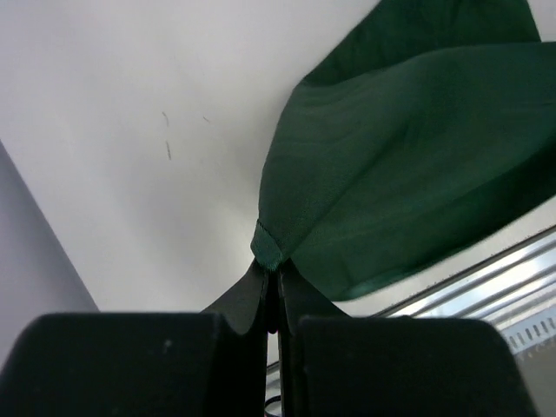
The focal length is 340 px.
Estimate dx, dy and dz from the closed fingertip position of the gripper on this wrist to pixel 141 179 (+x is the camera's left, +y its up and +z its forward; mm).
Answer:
(182, 60, 309)

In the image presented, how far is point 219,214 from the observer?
45.9 centimetres

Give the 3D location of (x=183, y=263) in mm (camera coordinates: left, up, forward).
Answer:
(131, -73, 469)

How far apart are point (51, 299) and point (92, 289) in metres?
0.050

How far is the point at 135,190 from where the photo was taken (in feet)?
1.511

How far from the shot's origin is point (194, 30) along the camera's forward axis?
0.436 metres

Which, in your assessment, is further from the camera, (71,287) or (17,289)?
(71,287)

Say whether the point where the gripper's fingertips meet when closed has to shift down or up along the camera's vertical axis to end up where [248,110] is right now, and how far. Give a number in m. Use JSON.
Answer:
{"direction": "up", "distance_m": 0.148}

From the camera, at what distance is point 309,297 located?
89mm

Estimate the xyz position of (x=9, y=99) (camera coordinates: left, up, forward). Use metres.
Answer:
(0.363, 0.149, 0.454)

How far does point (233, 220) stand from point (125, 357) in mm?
431

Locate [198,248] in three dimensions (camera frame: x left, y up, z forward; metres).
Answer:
(0.110, -0.051, 0.465)

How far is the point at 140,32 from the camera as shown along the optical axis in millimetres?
438

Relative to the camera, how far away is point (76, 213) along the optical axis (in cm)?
46.7

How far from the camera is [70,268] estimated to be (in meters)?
0.478

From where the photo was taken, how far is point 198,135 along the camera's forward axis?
44.9cm

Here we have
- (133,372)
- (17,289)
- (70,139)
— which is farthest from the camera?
(70,139)

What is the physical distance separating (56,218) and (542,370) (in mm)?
701

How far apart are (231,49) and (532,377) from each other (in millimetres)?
596

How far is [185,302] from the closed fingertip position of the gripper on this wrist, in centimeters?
36.6

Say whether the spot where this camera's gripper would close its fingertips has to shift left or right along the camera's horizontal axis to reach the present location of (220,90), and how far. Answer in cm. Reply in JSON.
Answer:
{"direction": "left", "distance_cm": 7.3}

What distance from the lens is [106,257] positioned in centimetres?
47.3

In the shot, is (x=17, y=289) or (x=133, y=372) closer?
(x=133, y=372)

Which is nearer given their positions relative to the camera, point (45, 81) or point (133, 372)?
point (133, 372)

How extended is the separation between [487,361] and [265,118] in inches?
17.11

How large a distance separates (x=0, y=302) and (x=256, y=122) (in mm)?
373

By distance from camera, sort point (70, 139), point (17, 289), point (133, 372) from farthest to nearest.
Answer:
point (70, 139) → point (17, 289) → point (133, 372)
